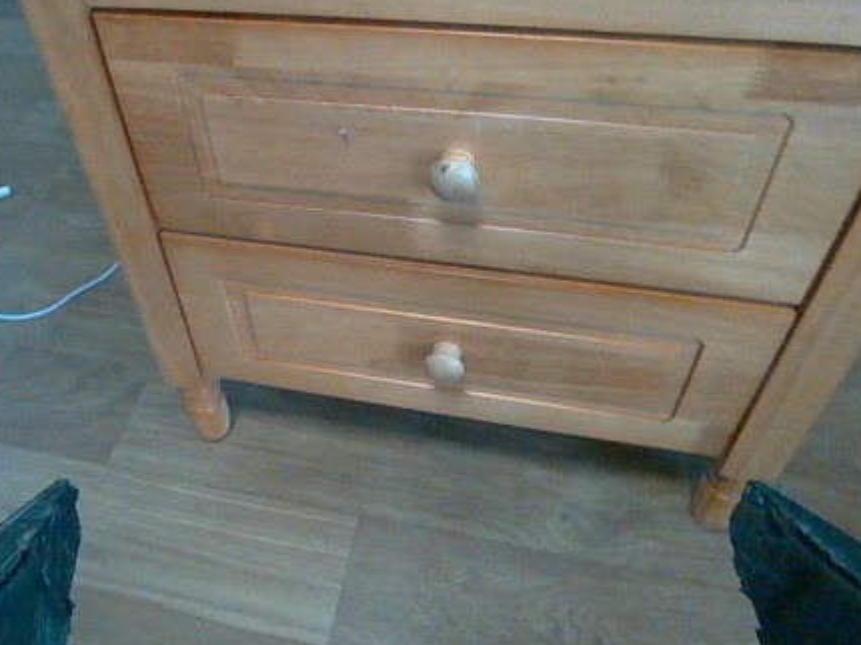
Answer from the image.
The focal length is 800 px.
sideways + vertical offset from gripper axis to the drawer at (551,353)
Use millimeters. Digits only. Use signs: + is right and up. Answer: [133, -197]
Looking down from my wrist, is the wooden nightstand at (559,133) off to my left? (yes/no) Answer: no
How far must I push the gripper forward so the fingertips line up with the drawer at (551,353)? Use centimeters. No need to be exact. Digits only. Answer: 35
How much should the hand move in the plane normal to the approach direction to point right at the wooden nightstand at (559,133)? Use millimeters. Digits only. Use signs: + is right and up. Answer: [104, -43]
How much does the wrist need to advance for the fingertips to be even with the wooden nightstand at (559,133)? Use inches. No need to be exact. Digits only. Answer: 12
